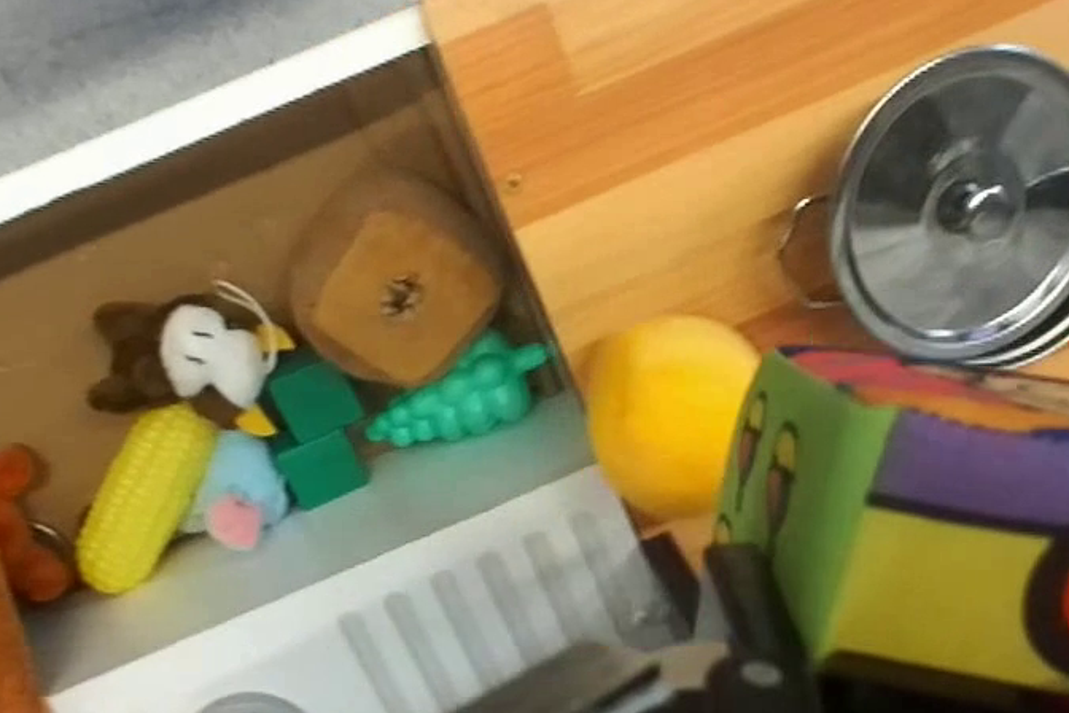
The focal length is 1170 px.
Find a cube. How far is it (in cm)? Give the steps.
Pixel: (318, 463)
Opposite edges: (283, 478), (354, 445)
Size in the image = √((354 - 283)² + (478 - 445)²) = 78 px
True size ≈ 3.1 cm
Distance from the camera = focal length · true size / size in the image = 1170 · 3.1 / 78 = 46.5 cm
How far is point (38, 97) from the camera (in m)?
0.867
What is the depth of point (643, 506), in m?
0.378
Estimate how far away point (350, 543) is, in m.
0.436
